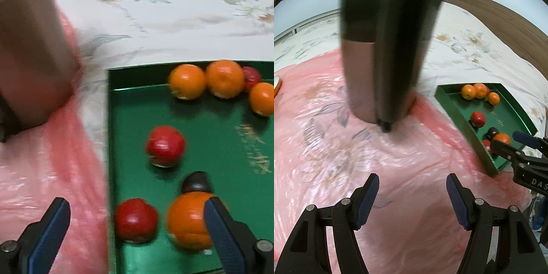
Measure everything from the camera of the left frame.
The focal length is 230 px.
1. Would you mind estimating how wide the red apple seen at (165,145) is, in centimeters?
3.4
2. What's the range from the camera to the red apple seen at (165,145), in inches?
7.4
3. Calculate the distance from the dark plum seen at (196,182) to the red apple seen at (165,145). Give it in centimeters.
4.0
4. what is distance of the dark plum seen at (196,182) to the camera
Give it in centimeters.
17.2
